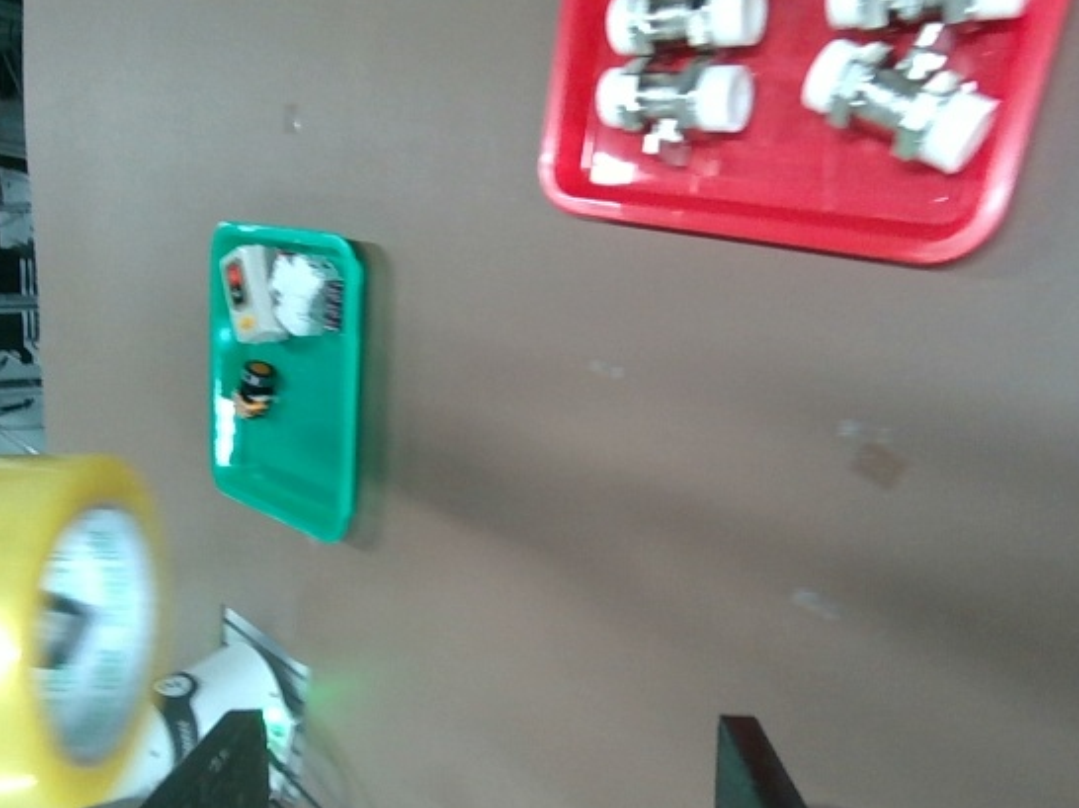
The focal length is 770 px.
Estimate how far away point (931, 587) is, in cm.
50.5
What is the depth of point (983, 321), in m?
0.464
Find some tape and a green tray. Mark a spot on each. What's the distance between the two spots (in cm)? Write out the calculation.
Tape: at (38, 587), depth ≈ 19.7 cm
Green tray: at (283, 461), depth ≈ 91.5 cm
Difference in the image plane ≈ 18.8 cm
Depth difference = 91.5 - 19.7 = 71.8 cm
Distance = sqrt(difference in the image plane^2 + depth difference^2) = sqrt(18.8^2 + 71.8^2) = 74.2 cm
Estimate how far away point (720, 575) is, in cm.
59.9
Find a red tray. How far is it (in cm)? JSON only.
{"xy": [793, 182], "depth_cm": 51.4}
